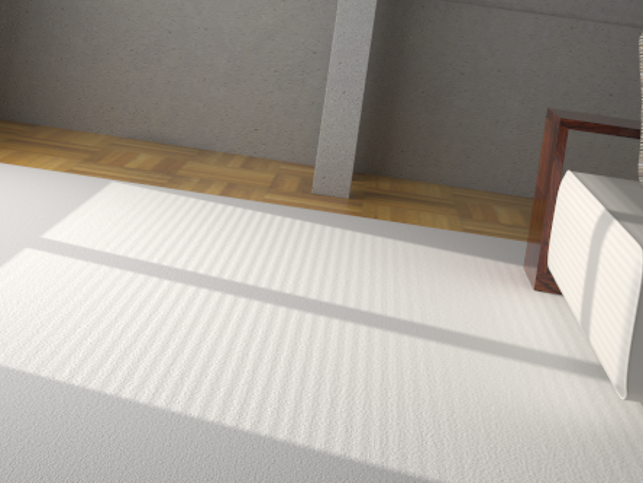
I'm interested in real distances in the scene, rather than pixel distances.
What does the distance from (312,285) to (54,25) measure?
3.45 meters

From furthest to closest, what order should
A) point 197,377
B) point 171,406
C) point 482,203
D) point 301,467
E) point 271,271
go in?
point 482,203
point 271,271
point 197,377
point 171,406
point 301,467

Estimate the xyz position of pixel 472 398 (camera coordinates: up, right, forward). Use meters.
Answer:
(-0.45, 0.44, 3.89)

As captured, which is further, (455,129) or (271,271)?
(455,129)

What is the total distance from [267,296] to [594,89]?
11.7 ft

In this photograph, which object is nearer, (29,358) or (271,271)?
(29,358)

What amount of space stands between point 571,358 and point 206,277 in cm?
134

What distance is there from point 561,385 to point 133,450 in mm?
1563

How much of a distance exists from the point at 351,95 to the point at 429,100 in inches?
41.7

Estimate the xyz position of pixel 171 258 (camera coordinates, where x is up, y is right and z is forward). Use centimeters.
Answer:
(-6, -58, 499)

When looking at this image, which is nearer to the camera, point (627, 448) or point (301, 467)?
point (301, 467)

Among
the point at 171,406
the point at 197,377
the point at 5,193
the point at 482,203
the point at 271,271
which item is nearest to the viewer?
the point at 171,406

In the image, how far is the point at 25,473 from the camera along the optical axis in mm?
2922

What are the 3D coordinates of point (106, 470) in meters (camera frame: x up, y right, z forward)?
(-0.51, -0.49, 3.00)

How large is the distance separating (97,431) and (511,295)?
2.40 metres

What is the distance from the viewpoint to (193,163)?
7185 millimetres

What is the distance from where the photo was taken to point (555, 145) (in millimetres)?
5232

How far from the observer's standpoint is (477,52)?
752cm

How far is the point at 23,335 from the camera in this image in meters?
3.83

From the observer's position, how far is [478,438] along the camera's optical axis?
356cm

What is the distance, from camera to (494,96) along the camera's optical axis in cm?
757

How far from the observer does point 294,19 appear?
7533 millimetres

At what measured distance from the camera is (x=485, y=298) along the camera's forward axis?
5.10 meters
